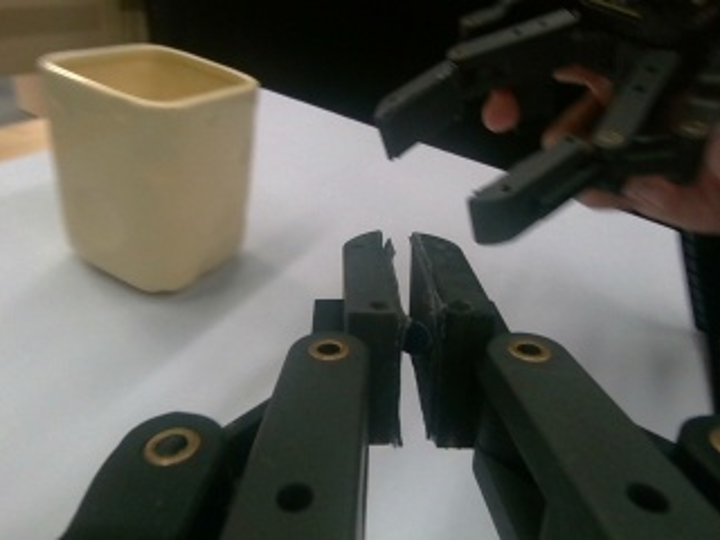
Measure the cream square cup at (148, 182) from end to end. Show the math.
Real size: about 13.8 cm
Endpoints: (148, 46), (148, 289)
Size in pixels = 289 - 46 = 243 px
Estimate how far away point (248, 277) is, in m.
0.299
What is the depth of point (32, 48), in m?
1.430
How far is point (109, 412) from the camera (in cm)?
20.8
